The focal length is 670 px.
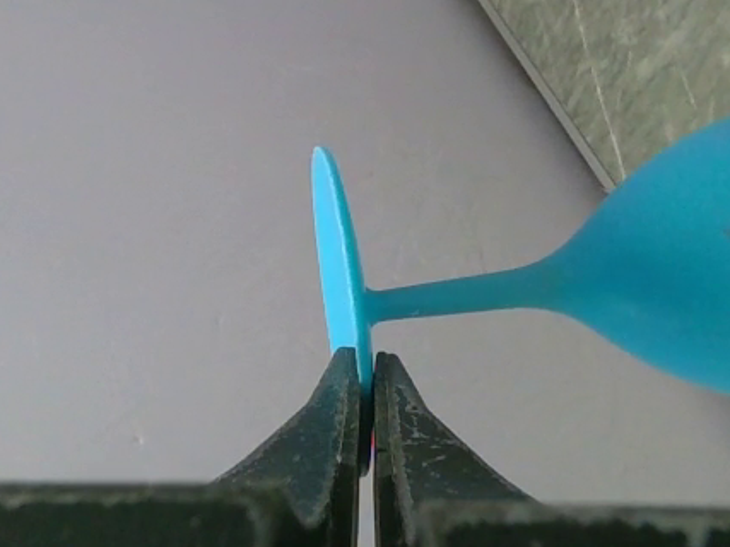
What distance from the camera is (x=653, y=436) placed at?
1.563 feet

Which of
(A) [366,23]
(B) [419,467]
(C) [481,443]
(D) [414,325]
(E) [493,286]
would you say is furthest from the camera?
(A) [366,23]

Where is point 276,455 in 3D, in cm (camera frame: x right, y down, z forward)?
(-1.1, 2.3, 8.6)

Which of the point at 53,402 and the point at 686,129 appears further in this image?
the point at 686,129

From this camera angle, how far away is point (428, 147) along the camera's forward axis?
21.97 inches

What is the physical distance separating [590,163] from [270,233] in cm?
30.3

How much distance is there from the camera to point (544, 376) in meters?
0.47

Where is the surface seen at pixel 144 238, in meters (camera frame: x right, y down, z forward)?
(-0.139, -0.022, 0.423)

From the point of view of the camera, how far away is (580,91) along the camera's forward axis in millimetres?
571

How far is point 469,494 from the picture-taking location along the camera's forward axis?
0.07 m

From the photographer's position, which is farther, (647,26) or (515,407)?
(647,26)

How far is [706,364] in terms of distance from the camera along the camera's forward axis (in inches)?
6.12

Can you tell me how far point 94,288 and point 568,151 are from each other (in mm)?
432

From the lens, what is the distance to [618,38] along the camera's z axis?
530 mm

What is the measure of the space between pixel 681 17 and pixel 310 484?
0.51 metres

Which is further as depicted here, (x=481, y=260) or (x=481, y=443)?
(x=481, y=260)

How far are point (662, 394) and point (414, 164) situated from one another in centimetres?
26.1

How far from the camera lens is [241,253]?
1.448 feet

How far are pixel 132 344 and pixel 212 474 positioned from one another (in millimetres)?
88

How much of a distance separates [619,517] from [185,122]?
0.49 m

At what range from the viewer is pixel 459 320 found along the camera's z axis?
0.47 meters

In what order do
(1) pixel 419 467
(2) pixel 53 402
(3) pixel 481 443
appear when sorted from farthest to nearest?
(3) pixel 481 443, (2) pixel 53 402, (1) pixel 419 467

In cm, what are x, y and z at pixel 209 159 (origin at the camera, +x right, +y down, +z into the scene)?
(-10.9, -8.0, 47.3)
